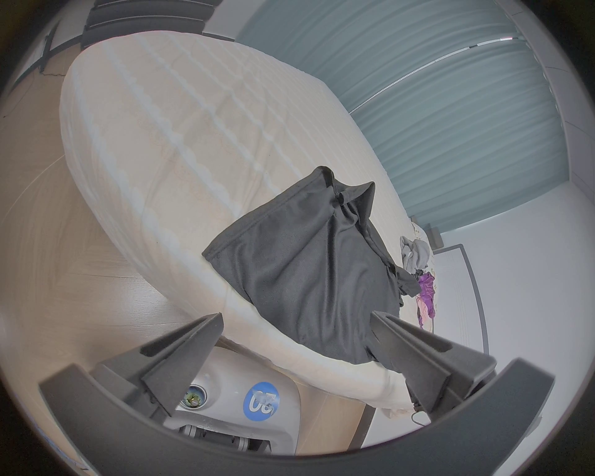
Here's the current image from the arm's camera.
- How far is the surface at (x=420, y=236) from the surface at (x=196, y=218)? Use m. Leave out the unit.
= 1.641
- Range to the surface at (x=420, y=236)? Use m. Leave out the unit.
= 1.237
- Is the surface at (x=333, y=262) more distant from the camera than 0.3 metres? Return a boolean.
= False
- Is distance camera to the surface at (x=378, y=204) smaller than 0.37 metres? Return a boolean.
= False
- Tell me the distance from the camera to the surface at (x=313, y=232). Use m. Leave out the unit.
= 0.232
